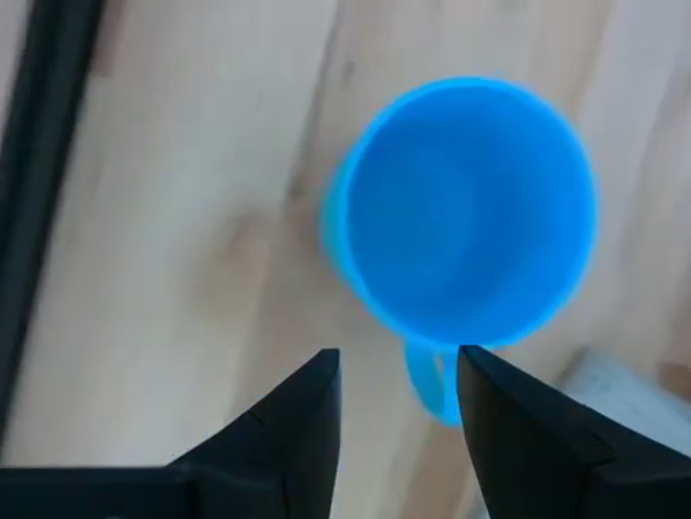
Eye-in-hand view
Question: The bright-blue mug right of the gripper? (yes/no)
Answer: yes

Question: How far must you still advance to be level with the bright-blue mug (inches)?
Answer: The bright-blue mug is 5.7 inches ahead.

